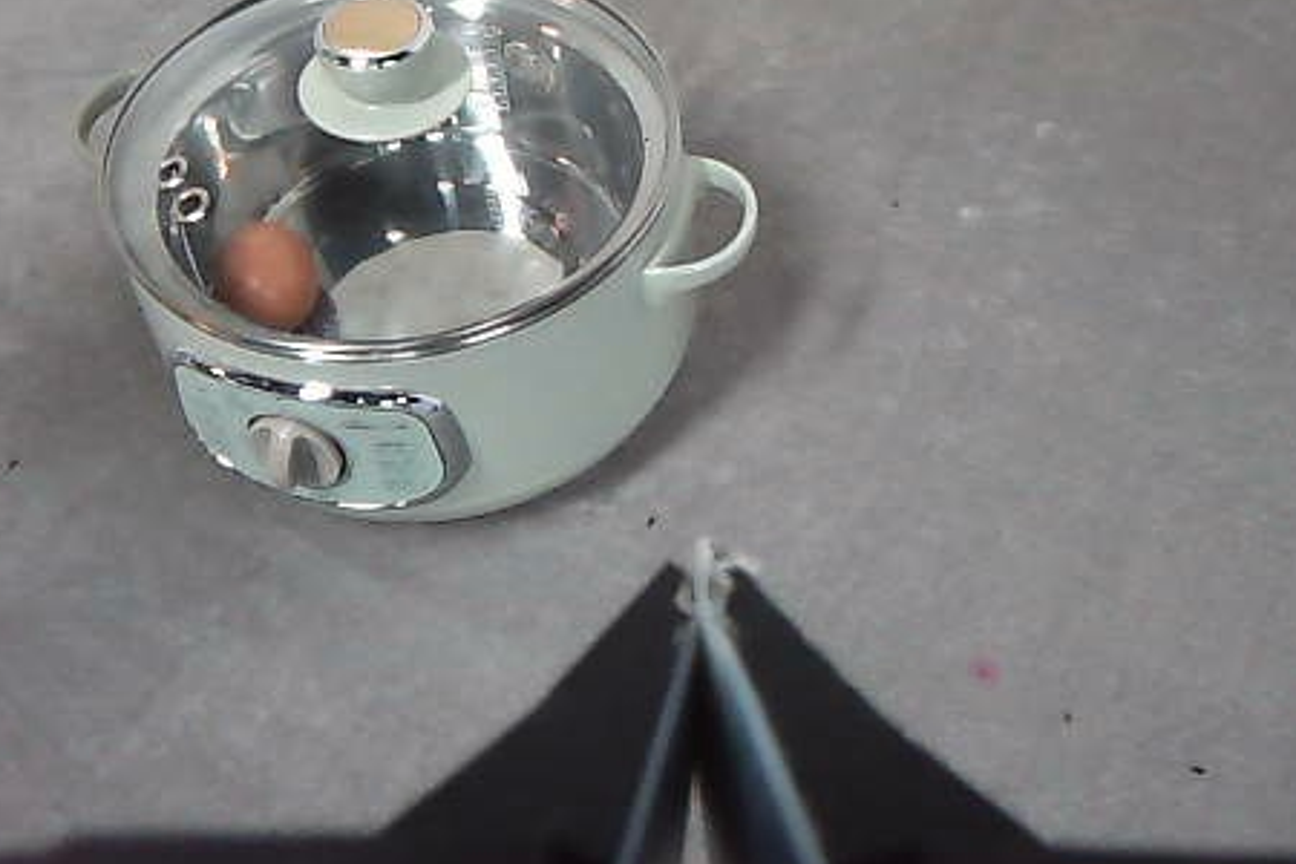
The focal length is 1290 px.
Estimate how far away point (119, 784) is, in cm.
51.0
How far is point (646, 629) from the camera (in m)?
0.112
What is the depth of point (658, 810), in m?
0.099
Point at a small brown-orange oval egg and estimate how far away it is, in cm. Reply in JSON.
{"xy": [275, 272], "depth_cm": 57.2}
